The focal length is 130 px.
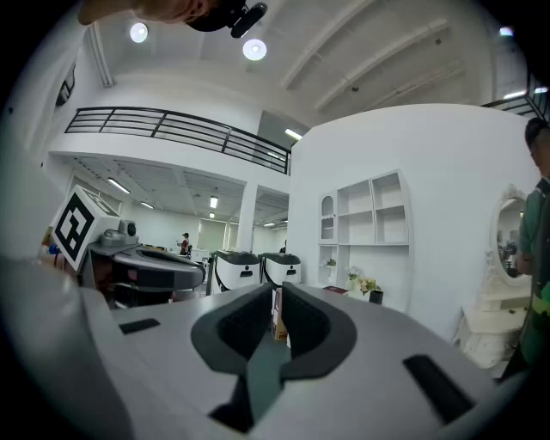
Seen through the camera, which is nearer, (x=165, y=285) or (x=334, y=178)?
(x=165, y=285)

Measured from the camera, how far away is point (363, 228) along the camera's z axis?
51.92 inches

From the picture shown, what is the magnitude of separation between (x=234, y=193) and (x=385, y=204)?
11.594 ft

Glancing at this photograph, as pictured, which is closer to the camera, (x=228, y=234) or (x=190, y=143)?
(x=190, y=143)

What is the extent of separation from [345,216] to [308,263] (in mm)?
1021

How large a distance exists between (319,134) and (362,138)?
3.545ft

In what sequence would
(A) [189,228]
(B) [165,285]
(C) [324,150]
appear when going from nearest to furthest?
(B) [165,285] → (C) [324,150] → (A) [189,228]

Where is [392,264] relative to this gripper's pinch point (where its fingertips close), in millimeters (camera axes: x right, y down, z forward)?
(1106, 373, 867)

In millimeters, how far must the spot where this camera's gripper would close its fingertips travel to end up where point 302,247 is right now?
2199

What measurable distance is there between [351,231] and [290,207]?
4.964 ft

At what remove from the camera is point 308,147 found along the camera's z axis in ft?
8.24

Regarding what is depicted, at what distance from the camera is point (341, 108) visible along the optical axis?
11.011ft

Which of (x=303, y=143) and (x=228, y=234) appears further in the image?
(x=228, y=234)

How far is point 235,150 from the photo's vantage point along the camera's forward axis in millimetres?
2582

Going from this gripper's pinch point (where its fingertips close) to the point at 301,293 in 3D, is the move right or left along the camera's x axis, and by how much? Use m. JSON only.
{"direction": "right", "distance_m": 0.023}

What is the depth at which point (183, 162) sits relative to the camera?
6.177ft

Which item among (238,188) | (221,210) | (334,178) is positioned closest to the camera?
(334,178)

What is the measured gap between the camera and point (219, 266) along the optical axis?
1.46 meters

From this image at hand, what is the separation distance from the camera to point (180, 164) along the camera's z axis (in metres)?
1.86

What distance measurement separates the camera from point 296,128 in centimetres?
380.2

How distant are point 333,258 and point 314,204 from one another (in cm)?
93.0

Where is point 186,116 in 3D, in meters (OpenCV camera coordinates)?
(-2.027, -2.287, 2.045)

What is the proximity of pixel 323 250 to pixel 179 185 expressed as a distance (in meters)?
3.53

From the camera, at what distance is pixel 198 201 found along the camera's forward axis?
4.47m

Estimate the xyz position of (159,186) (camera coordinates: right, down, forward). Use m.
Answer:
(-3.532, -0.988, 3.010)

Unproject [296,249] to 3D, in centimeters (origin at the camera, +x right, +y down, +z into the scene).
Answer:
(34.7, 54.4, 232.8)

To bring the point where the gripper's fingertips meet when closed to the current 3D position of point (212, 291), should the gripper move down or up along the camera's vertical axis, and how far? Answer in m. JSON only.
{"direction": "down", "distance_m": 0.827}
